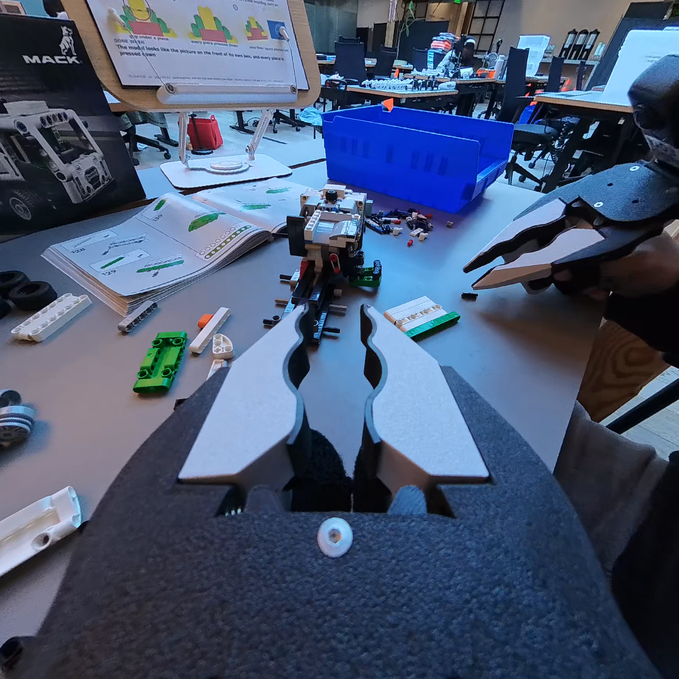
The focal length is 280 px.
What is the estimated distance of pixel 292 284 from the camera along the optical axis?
303mm

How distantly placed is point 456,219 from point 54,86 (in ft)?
1.769

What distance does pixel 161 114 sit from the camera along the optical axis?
2965 millimetres

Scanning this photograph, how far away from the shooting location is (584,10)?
4.614 meters

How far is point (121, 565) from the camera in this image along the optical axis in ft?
0.162

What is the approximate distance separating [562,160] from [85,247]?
3084mm

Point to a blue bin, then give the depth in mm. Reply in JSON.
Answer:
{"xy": [415, 154], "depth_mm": 444}

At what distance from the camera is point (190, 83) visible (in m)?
0.402

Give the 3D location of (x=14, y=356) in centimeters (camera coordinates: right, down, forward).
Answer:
(-25.5, 1.3, 22.3)

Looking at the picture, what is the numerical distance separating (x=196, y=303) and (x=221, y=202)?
219 millimetres

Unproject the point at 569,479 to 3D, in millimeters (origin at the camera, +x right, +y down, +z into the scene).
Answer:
(244, 148, 302)

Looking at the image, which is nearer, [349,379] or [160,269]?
[349,379]

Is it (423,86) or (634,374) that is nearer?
(634,374)

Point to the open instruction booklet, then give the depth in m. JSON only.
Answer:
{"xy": [165, 242], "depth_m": 0.347}

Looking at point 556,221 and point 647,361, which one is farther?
point 647,361

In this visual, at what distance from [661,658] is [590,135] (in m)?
4.102

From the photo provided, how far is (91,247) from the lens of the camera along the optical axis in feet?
1.093

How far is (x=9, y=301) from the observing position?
26.6 cm

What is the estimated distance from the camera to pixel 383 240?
1.284 ft
